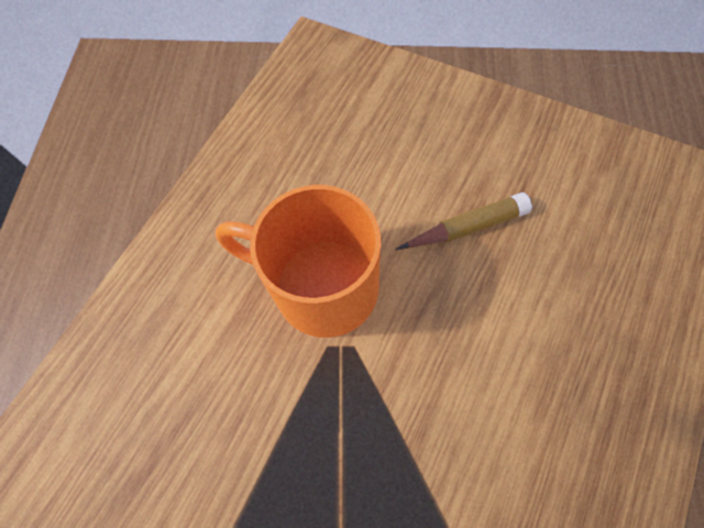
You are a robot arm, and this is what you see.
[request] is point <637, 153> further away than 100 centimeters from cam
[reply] no
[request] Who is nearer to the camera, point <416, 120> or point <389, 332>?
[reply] point <389, 332>
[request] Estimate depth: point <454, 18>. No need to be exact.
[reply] 166 centimeters
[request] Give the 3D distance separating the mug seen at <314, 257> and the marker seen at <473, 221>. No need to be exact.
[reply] 13 centimeters
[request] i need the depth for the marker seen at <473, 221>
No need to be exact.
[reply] 35 centimeters
